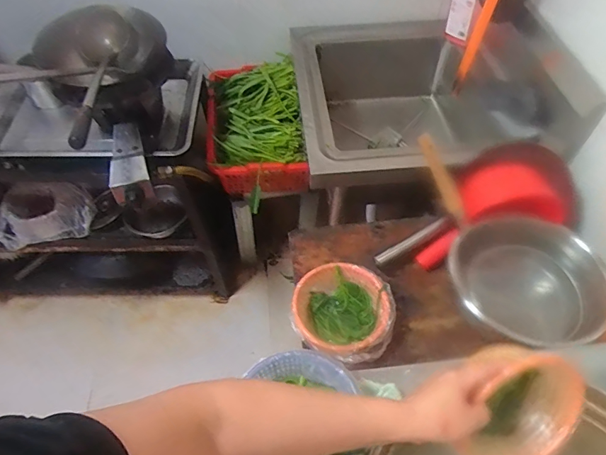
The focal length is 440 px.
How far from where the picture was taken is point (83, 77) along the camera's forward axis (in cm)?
111.5

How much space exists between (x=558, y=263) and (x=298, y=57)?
2.733ft

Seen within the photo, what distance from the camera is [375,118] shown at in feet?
5.156

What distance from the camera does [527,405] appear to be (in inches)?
24.80

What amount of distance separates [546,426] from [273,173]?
0.895 meters

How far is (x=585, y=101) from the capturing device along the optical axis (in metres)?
0.908

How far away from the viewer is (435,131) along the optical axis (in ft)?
4.634

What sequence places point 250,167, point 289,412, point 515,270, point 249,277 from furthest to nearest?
point 249,277 > point 250,167 > point 515,270 > point 289,412

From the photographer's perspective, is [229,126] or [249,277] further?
[249,277]

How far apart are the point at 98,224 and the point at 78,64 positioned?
0.581 metres

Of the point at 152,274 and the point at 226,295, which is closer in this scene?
the point at 152,274

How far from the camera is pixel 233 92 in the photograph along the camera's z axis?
1.404 metres

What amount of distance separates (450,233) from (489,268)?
10.9 centimetres

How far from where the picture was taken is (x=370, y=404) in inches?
18.12

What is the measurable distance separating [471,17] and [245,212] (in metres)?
0.897

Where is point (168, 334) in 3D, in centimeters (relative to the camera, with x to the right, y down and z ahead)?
(-54.8, 43.3, 178.0)

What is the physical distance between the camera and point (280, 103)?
4.395 feet

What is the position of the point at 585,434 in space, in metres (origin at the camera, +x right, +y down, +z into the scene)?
(0.407, 0.298, 0.631)

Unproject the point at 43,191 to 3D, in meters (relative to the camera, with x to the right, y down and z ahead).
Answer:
(-0.863, -0.121, 1.457)

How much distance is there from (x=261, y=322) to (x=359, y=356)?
1044mm

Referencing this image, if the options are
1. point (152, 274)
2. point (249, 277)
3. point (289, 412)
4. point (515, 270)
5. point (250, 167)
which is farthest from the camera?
point (249, 277)

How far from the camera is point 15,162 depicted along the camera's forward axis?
123.1 cm

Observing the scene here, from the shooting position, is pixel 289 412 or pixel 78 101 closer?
pixel 289 412
